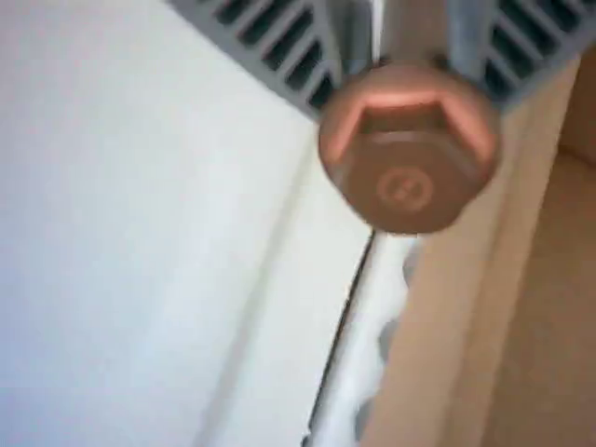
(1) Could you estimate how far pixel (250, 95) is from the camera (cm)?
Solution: 15.7
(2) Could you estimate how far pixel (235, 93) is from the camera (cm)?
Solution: 15.8
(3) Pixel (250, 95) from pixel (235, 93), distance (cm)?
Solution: 0.6
